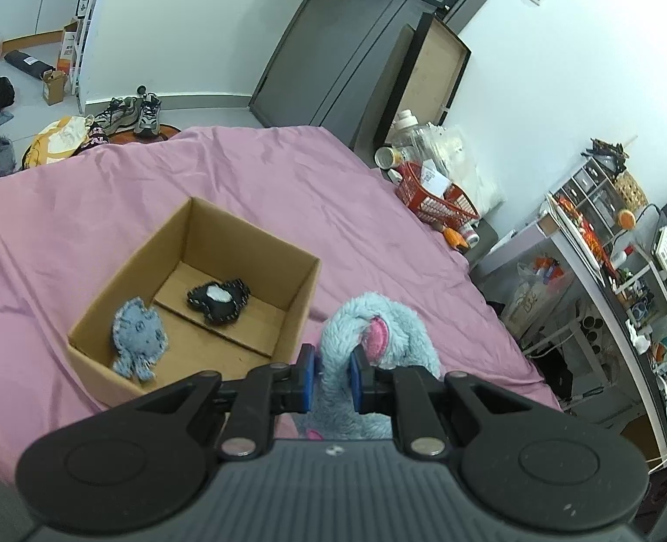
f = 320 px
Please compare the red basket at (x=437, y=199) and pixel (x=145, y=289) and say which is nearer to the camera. Pixel (x=145, y=289).
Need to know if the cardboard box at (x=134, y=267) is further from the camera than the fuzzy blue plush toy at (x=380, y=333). Yes.
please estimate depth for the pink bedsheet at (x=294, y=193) 52.3 cm.
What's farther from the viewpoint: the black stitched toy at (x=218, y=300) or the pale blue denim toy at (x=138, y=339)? The black stitched toy.
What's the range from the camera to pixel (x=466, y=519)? 3.8 cm.
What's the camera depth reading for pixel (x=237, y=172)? 49.0 cm.
